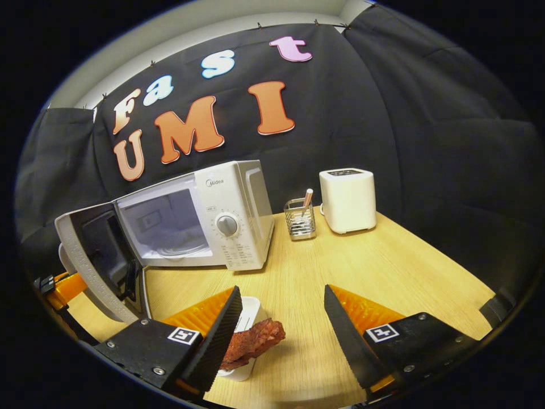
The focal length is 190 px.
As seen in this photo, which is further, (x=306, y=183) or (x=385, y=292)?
(x=306, y=183)

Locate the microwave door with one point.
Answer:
(91, 255)

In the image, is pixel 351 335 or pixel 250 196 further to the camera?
pixel 250 196

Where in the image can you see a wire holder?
(300, 218)

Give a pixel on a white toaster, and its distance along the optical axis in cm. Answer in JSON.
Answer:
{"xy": [348, 199], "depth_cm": 38.7}

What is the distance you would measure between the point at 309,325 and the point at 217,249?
10.55 inches

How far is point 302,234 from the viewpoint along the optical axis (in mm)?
464

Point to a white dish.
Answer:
[244,317]

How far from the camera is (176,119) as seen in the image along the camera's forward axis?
0.688 meters

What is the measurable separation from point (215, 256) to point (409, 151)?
0.834 m

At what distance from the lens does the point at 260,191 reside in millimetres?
457

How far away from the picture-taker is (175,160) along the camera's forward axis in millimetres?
749

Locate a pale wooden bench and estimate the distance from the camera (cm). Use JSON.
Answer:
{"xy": [397, 255], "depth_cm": 26.9}

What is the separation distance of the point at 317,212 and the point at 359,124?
18.95 inches

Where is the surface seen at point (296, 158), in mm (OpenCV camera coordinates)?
(96, -215, 723)

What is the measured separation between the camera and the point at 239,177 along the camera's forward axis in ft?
1.036

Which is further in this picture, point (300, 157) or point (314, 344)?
point (300, 157)

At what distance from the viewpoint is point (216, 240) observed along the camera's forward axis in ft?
1.123

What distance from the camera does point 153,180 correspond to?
78.6 centimetres

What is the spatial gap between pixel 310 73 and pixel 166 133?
74.9cm

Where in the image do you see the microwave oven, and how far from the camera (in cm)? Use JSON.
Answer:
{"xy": [221, 216], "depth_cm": 32.4}

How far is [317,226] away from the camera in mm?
525

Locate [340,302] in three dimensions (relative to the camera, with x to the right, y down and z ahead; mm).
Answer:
(47, 77, 102)
